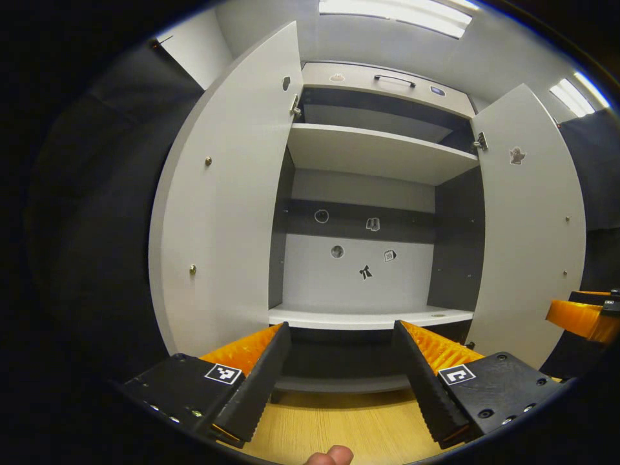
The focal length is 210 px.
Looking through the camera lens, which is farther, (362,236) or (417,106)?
(362,236)

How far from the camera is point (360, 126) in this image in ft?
1.80

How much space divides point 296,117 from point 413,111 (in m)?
0.31

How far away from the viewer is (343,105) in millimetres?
450

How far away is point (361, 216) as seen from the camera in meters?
0.63

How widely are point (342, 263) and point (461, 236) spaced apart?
0.37 metres

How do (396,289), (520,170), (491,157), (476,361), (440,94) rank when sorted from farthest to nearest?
(396,289) → (440,94) → (491,157) → (520,170) → (476,361)

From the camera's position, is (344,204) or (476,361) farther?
(344,204)

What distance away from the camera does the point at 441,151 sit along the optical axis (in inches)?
14.45

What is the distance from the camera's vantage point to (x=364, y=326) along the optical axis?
371mm

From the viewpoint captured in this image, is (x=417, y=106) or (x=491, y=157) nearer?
(x=491, y=157)

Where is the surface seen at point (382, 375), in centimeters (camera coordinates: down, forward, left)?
(45.0, 41.4, -17.5)

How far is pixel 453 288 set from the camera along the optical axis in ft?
1.51

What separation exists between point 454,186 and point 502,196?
8.41 inches

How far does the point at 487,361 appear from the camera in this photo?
5.0cm

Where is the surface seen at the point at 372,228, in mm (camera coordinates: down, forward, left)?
(-13, 624, -194)

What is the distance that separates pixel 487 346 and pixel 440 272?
0.33 m

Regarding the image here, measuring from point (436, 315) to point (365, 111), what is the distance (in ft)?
2.11

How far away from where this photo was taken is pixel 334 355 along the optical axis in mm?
497

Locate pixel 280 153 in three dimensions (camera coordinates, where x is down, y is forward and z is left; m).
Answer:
(-0.163, 0.353, 0.059)

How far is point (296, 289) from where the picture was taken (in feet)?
2.14

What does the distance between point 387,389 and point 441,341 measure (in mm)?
493

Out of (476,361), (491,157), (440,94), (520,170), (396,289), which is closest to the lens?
(476,361)
